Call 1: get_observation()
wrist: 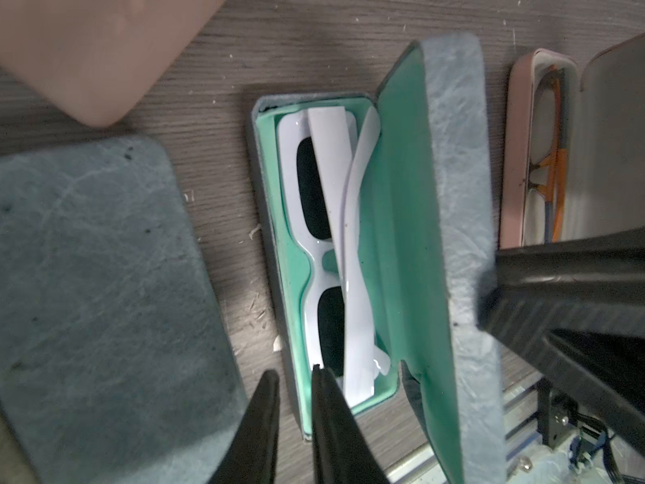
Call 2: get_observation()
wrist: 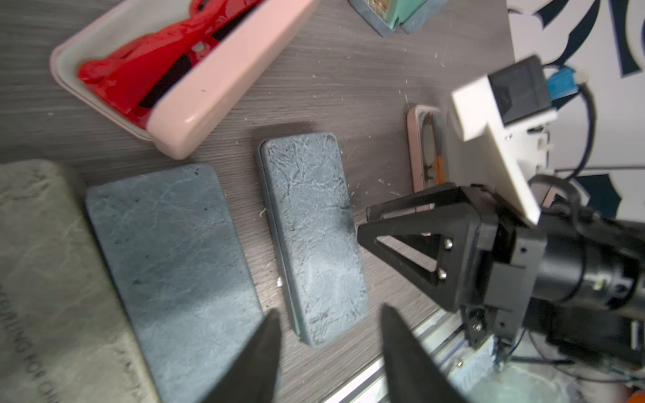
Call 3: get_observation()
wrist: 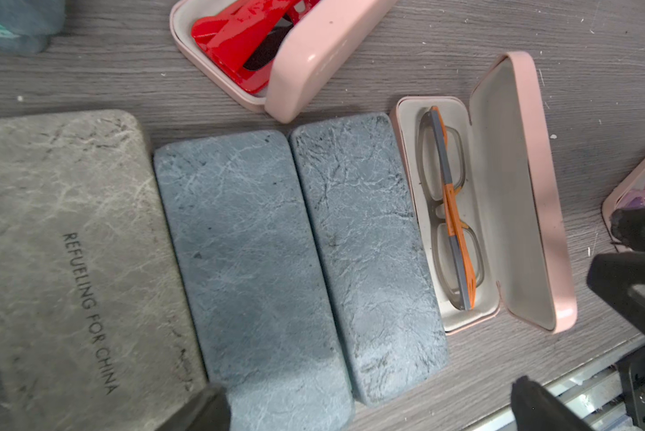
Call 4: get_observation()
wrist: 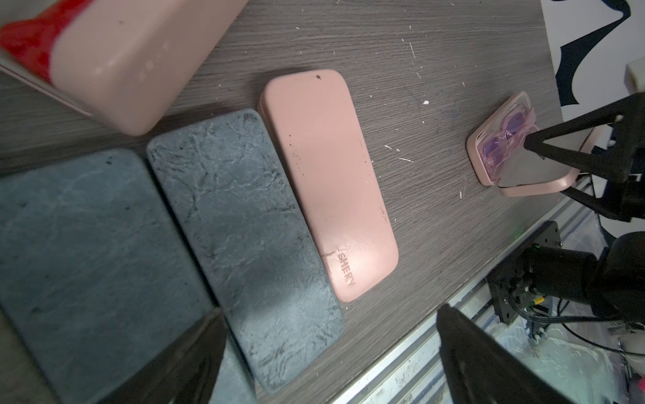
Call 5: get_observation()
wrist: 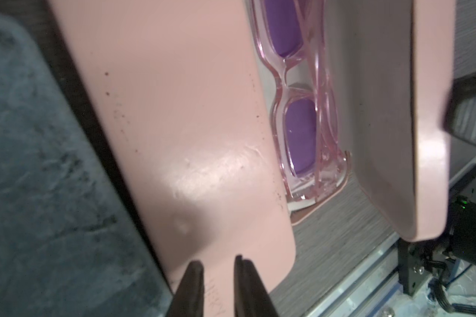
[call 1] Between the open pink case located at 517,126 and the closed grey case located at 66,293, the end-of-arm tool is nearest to the closed grey case.
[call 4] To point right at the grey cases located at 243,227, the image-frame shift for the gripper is up.
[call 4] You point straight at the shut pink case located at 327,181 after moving zero inches right and one inch up.
